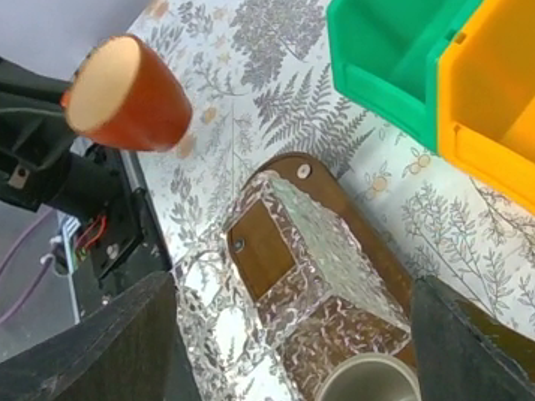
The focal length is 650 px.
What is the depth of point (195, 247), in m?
0.58
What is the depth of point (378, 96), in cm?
44.4
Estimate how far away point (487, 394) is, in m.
0.09
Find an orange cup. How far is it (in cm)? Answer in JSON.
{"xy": [128, 106], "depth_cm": 34.7}
